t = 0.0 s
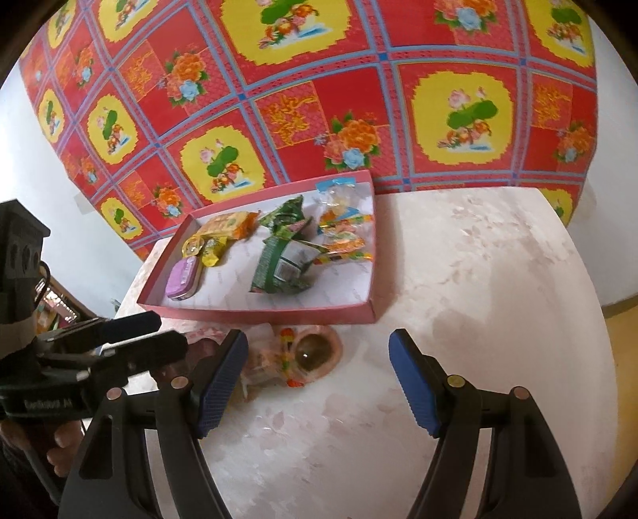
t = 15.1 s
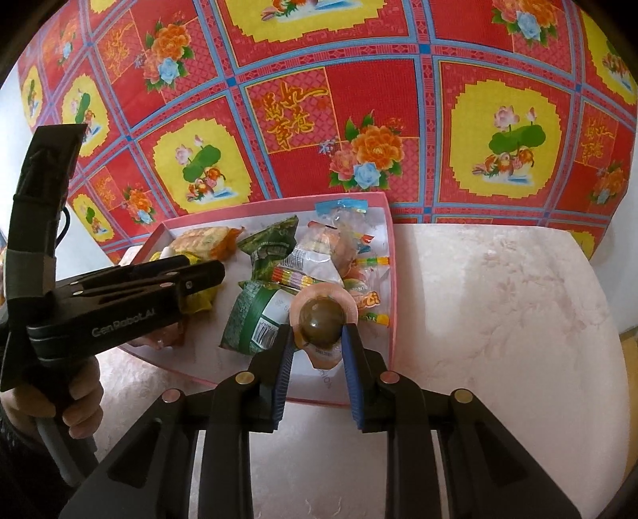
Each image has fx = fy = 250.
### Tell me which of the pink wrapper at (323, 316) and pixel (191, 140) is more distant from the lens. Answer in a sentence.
From the camera's viewpoint, the farther of the pink wrapper at (323, 316) and pixel (191, 140) is pixel (191, 140).

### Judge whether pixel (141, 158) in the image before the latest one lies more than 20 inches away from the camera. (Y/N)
N

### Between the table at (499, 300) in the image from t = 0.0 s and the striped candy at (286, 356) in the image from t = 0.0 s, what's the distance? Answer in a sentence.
The segment joining the table at (499, 300) in the image from t = 0.0 s and the striped candy at (286, 356) in the image from t = 0.0 s has a length of 6.7 inches.

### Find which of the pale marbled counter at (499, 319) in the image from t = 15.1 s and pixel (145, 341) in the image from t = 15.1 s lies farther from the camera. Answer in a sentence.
From the camera's viewpoint, the farther of the pale marbled counter at (499, 319) in the image from t = 15.1 s and pixel (145, 341) in the image from t = 15.1 s is pixel (145, 341) in the image from t = 15.1 s.

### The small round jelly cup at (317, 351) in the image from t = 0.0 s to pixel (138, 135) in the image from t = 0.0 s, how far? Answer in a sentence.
The distance from the small round jelly cup at (317, 351) in the image from t = 0.0 s to pixel (138, 135) in the image from t = 0.0 s is 14.1 inches.

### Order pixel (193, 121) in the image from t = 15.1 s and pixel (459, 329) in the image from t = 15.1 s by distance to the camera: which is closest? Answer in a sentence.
Pixel (193, 121) in the image from t = 15.1 s and pixel (459, 329) in the image from t = 15.1 s differ in depth, and the closer of them is pixel (459, 329) in the image from t = 15.1 s.

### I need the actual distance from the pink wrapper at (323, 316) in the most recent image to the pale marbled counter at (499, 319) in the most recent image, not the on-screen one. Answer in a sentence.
The estimated distance from the pale marbled counter at (499, 319) in the most recent image to the pink wrapper at (323, 316) in the most recent image is 4.9 inches.

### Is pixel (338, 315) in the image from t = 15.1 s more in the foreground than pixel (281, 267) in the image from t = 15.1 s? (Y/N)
Y

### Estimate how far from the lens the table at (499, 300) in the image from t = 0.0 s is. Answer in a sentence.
The table at (499, 300) in the image from t = 0.0 s has a depth from the camera of 5.9 inches.

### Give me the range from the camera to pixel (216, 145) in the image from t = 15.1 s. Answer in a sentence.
Pixel (216, 145) in the image from t = 15.1 s sits 7.7 inches from the camera.

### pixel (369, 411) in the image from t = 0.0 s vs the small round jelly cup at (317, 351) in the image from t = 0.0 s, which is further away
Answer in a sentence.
Ranking pixel (369, 411) in the image from t = 0.0 s and the small round jelly cup at (317, 351) in the image from t = 0.0 s by depth, the farther comes out as the small round jelly cup at (317, 351) in the image from t = 0.0 s.

